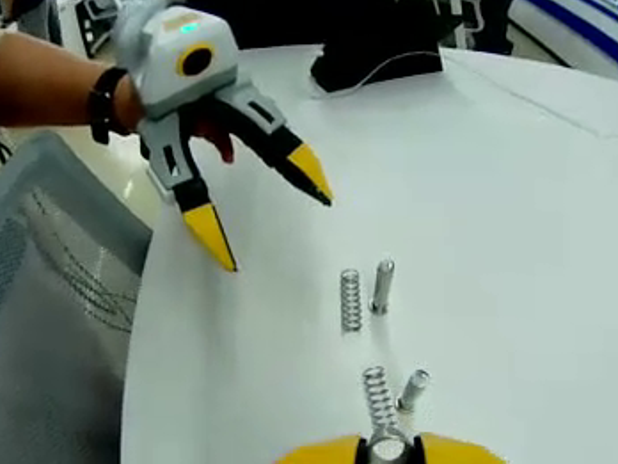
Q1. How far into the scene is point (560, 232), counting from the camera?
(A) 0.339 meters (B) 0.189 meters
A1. A

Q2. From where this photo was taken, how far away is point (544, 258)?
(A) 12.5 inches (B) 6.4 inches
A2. A

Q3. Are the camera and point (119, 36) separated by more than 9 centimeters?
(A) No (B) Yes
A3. B

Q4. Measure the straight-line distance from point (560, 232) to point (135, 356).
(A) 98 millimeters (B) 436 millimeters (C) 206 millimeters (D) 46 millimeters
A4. B

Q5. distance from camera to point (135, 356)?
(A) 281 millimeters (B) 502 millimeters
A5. A

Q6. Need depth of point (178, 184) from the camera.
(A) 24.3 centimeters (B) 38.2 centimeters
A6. A

